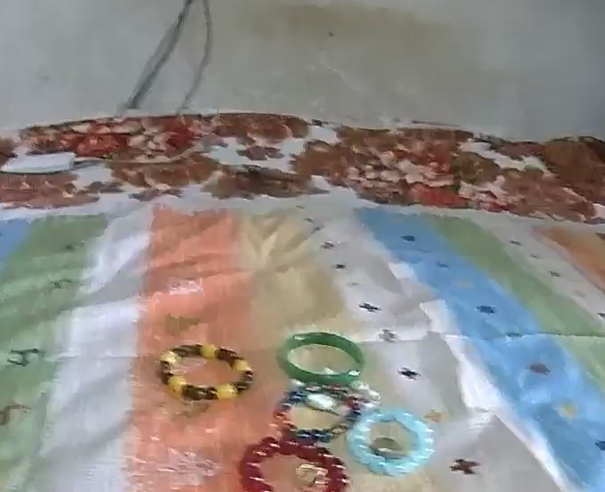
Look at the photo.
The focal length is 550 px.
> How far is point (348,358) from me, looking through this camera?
475 mm, roughly.
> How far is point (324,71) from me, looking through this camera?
1205 mm, roughly.
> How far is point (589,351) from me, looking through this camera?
536 mm, roughly.
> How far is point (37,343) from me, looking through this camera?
456 mm, roughly.
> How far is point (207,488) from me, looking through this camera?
315 mm, roughly.
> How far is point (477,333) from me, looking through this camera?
534 mm, roughly.
